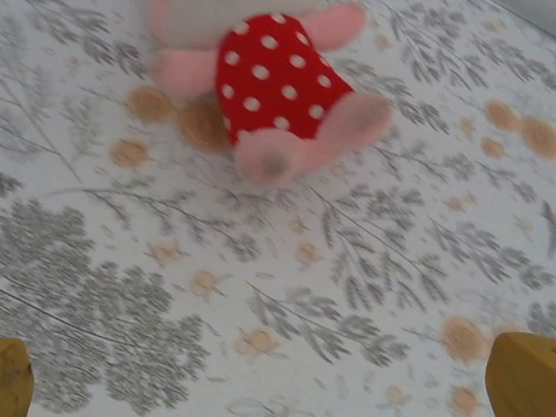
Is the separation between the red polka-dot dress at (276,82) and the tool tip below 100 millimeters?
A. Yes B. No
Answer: B
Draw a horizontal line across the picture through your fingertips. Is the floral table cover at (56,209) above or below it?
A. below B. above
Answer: B
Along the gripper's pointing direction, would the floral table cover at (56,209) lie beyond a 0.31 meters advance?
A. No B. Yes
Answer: A
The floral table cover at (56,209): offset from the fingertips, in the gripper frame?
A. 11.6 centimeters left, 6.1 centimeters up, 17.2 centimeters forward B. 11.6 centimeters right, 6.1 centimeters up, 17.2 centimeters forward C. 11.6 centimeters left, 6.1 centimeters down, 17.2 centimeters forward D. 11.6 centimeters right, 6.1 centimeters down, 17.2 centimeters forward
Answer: C
